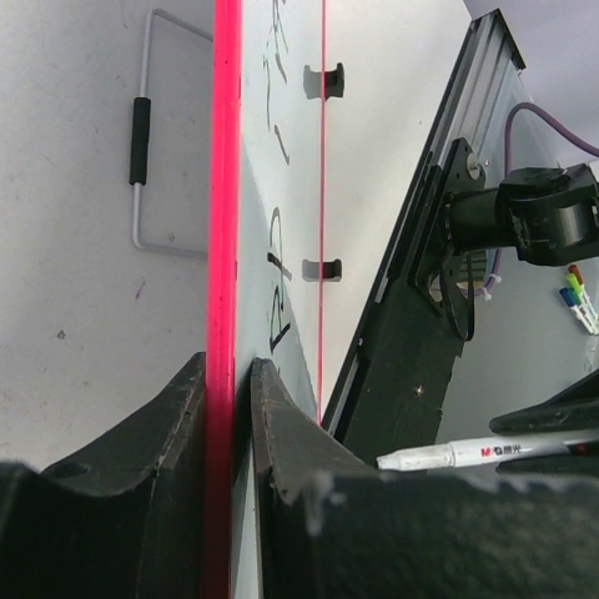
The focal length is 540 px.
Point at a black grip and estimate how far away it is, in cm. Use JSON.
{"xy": [141, 105], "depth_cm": 33.1}
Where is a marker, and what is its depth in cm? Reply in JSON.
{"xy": [567, 293], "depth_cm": 80.6}
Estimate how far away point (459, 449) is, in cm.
20.8
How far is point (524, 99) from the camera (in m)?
0.732
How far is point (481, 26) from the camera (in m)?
0.654
